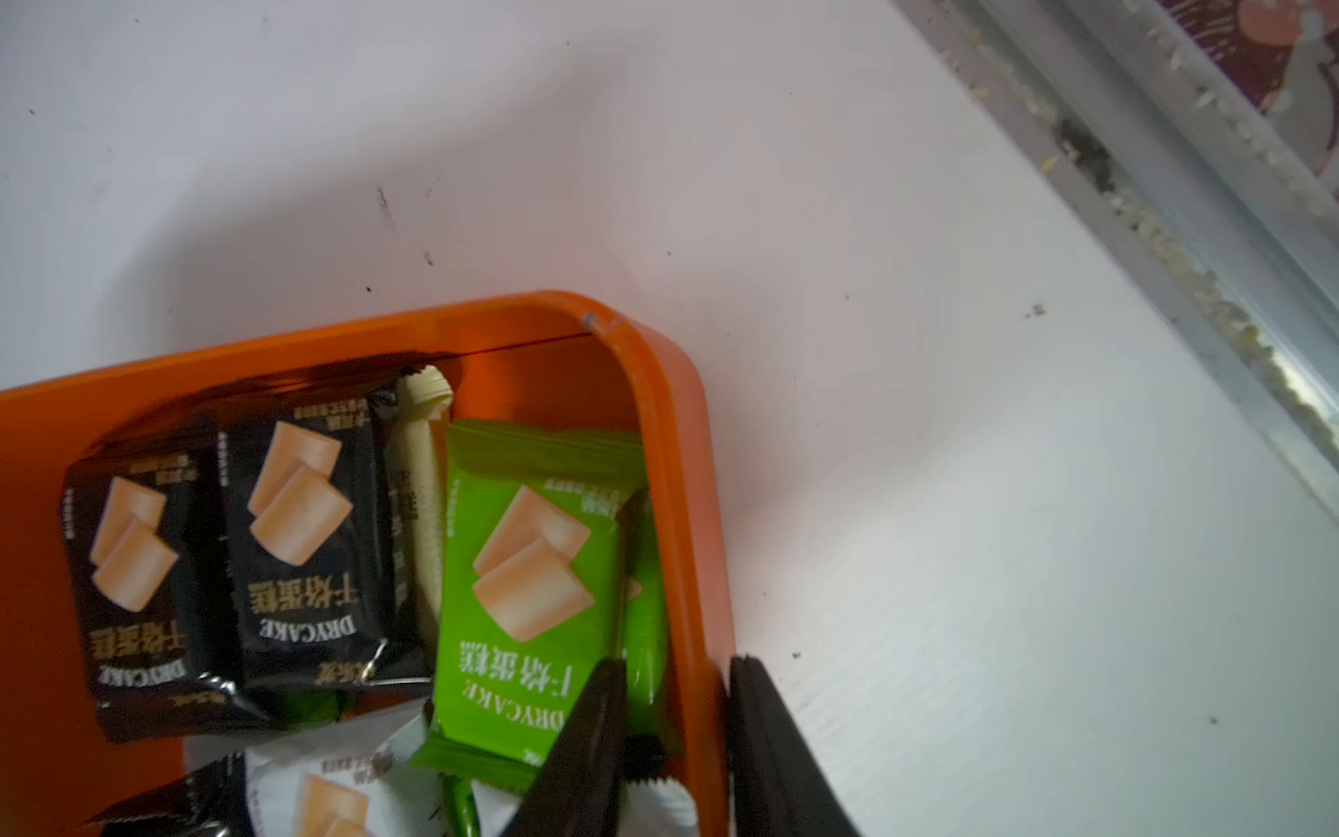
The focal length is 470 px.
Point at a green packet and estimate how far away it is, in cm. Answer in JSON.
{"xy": [541, 489], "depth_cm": 9.9}
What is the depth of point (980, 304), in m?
0.117
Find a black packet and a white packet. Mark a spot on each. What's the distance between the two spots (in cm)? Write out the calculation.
Black packet: at (160, 626), depth ≈ 11.2 cm
White packet: at (332, 782), depth ≈ 10.6 cm
Difference in the image plane ≈ 5.4 cm
Depth difference = 11.2 − 10.6 = 0.6 cm
Total distance = √(difference in the image plane² + depth difference²) = √(5.4² + 0.6²) = 5.4 cm
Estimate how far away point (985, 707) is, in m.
0.120
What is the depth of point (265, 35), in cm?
14.9
